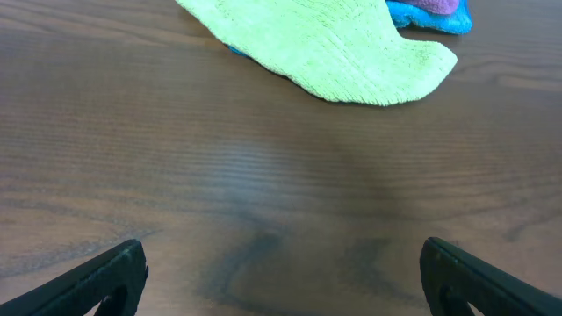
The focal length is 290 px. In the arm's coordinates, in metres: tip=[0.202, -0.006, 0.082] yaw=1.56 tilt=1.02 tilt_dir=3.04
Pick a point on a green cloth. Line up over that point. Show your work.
Green cloth: pixel (327, 42)
Where the gripper would land: (257, 299)
Offset right in the picture ≈ 0.051 m
Offset up in the picture ≈ 0.206 m
Picture right, in the arm's axes = (cos(yaw), sin(yaw)) = (cos(1.56), sin(1.56)) = (0.011, 1.000)
Picture up, in the arm's axes = (-sin(yaw), cos(yaw)) = (-1.000, 0.011)
Move = offset right × picture right + offset up × picture up = 0.051 × (0.011, 1.000) + 0.206 × (-1.000, 0.011) = (-0.205, 0.053) m
Target = tip + move = (0.202, -0.006) + (-0.205, 0.053) = (-0.003, 0.047) m
Distance to move = √((-0.205)² + 0.053²) = 0.212 m
Lined up before moving (within 0.02 m)? 0.212 ≥ 0.02, so no
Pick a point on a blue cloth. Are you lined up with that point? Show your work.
Blue cloth: pixel (455, 23)
Where the gripper would land: (257, 299)
Offset right in the picture ≈ 0.228 m
Offset up in the picture ≈ 0.306 m
Picture right, in the arm's axes = (cos(yaw), sin(yaw)) = (cos(1.56), sin(1.56)) = (0.011, 1.000)
Picture up, in the arm's axes = (-sin(yaw), cos(yaw)) = (-1.000, 0.011)
Move = offset right × picture right + offset up × picture up = 0.228 × (0.011, 1.000) + 0.306 × (-1.000, 0.011) = (-0.303, 0.231) m
Target = tip + move = (0.202, -0.006) + (-0.303, 0.231) = (-0.101, 0.225) m
Distance to move = √((-0.303)² + 0.231²) = 0.381 m
Lined up (within 0.02 m)? 0.381 ≥ 0.02, so no
